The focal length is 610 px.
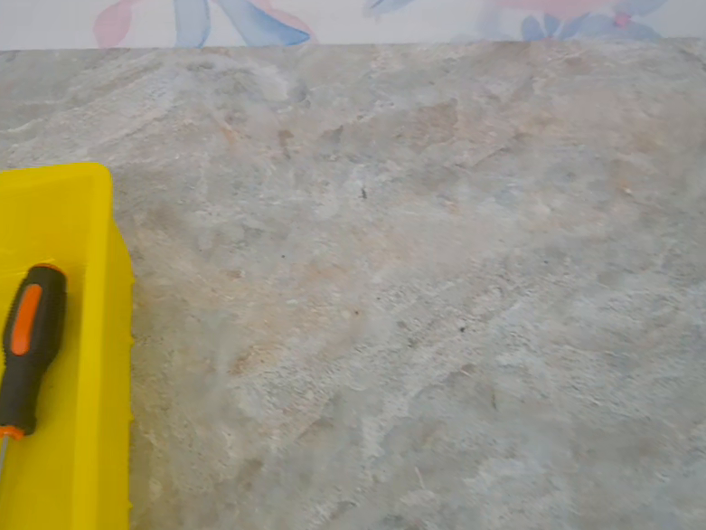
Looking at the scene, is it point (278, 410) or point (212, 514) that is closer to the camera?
point (212, 514)

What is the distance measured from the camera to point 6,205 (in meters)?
0.338

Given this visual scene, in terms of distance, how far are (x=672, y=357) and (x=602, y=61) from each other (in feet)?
0.806

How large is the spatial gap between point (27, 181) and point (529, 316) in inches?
11.74

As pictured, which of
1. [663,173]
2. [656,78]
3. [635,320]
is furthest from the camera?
[656,78]

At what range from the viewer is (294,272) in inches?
15.28

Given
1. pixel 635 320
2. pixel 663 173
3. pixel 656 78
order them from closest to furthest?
1. pixel 635 320
2. pixel 663 173
3. pixel 656 78

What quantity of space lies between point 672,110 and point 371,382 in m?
0.304

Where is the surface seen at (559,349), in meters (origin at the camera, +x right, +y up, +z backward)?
(0.117, -0.047, -0.358)

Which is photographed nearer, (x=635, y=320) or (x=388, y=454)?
(x=388, y=454)

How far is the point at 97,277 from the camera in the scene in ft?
0.963

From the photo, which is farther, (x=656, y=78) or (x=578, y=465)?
(x=656, y=78)

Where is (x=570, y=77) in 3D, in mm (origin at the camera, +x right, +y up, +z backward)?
(165, 133, -493)

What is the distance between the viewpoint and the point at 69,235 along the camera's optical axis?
14.27 inches

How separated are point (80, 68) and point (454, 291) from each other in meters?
0.360

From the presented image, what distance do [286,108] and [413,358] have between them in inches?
8.73

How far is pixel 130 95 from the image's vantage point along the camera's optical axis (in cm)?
48.7

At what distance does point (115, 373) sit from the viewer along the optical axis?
296mm

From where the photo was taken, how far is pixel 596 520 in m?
0.304

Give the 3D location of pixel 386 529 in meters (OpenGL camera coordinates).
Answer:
(0.015, -0.125, -0.299)

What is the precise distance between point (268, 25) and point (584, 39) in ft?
0.849

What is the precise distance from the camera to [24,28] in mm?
529

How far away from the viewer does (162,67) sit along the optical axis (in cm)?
50.6
